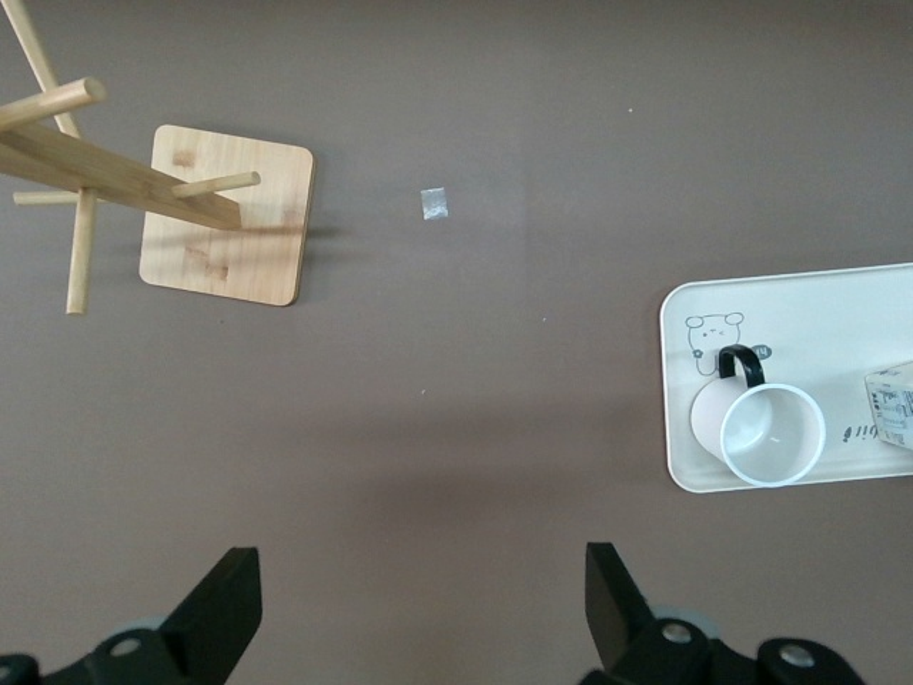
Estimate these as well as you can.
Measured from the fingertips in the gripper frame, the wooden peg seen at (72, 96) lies 16cm to the left, 16cm up and 8cm forward.
